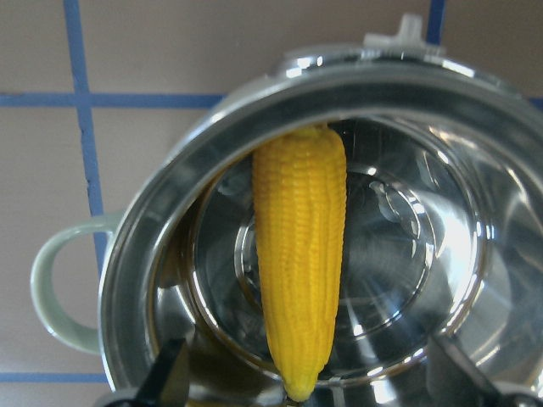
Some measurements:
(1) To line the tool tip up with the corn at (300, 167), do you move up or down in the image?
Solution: up
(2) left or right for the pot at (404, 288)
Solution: right
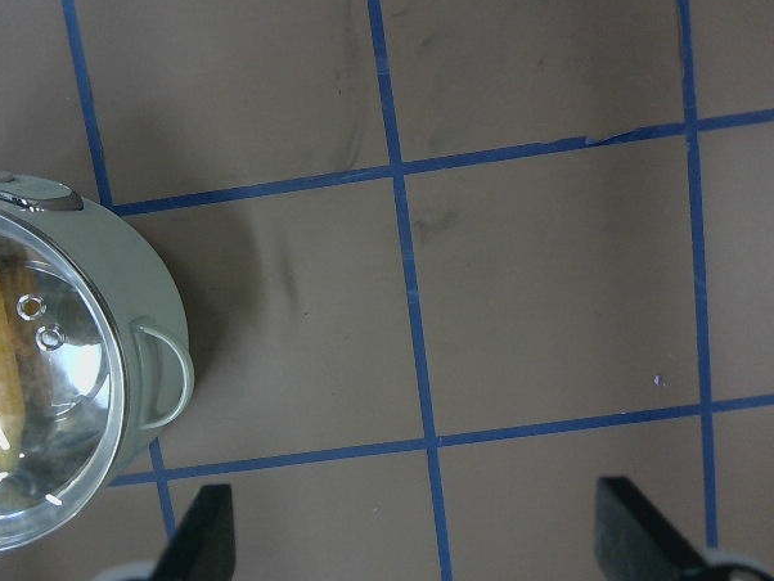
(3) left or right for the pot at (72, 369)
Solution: left
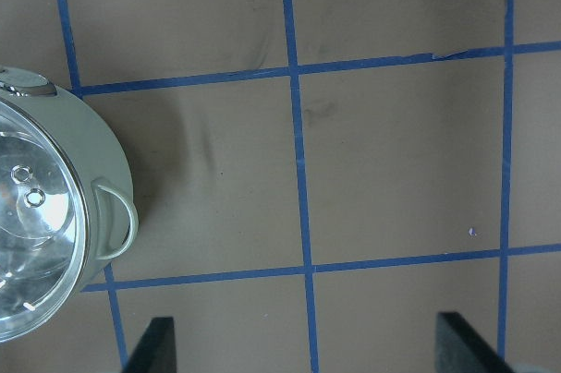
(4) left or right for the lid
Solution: left
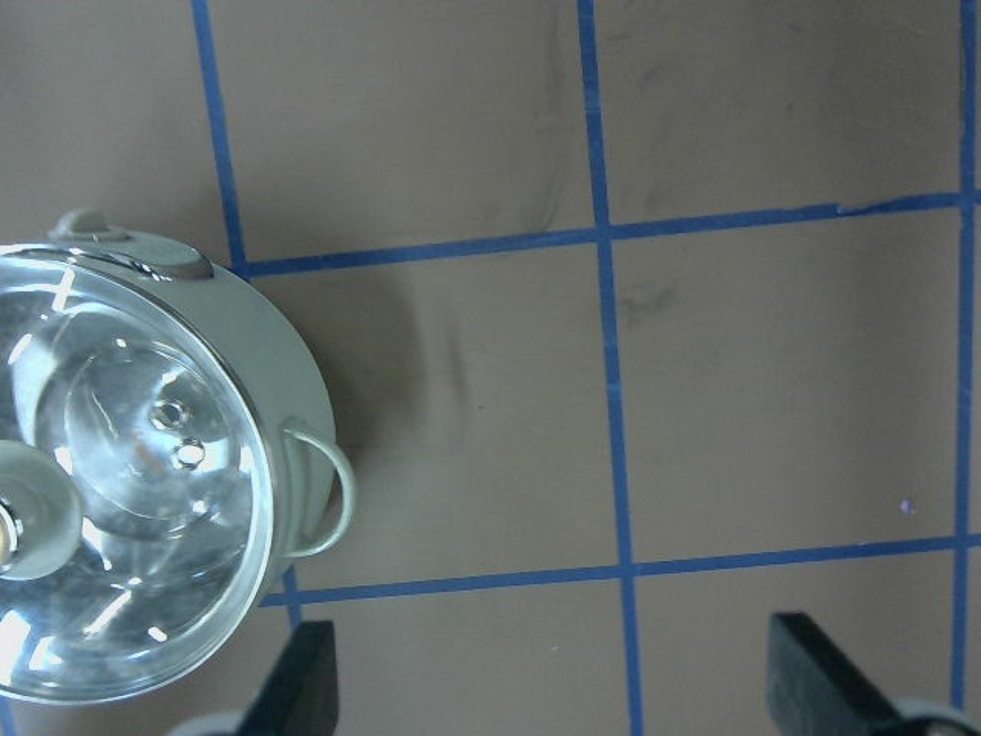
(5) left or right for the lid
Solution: left
